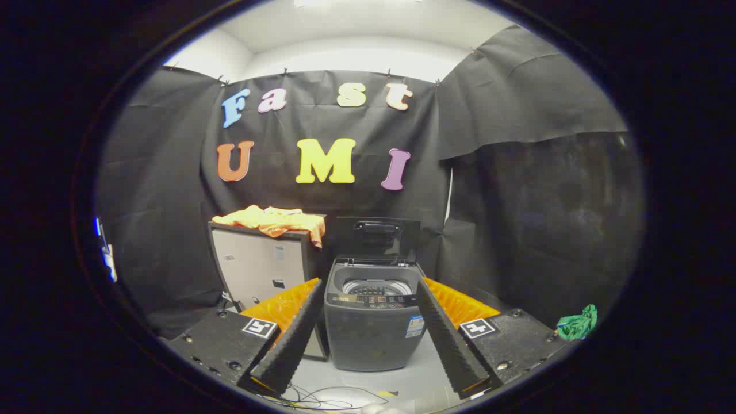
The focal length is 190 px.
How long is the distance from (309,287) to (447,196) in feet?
3.69

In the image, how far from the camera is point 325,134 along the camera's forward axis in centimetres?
103.2

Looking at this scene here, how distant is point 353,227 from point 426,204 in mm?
581

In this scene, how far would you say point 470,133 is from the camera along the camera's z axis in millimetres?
766

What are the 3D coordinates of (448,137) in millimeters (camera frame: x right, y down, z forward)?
(456, -503, 982)

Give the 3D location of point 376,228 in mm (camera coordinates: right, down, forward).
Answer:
(13, 93, 773)

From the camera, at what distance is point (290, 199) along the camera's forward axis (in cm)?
107.2

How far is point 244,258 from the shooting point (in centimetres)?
48.5

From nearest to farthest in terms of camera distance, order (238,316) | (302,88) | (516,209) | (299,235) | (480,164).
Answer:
(238,316) → (299,235) → (516,209) → (480,164) → (302,88)

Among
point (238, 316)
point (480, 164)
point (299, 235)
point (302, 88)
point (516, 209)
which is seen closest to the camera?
point (238, 316)

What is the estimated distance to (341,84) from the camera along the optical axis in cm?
97.7

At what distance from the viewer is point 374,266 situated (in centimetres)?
76.9

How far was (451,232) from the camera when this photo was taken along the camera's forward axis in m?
1.06

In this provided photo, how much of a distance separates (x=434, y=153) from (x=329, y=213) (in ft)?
2.65

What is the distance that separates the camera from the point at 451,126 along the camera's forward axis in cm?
93.4

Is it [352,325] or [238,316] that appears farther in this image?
[352,325]

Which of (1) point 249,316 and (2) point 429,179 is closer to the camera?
(1) point 249,316

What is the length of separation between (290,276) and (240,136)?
111.6 centimetres

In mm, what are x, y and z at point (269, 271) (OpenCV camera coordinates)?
(-335, 232, 500)

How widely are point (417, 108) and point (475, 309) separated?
1343mm

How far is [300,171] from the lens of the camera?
41.25 inches

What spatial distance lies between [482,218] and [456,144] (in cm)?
48.7
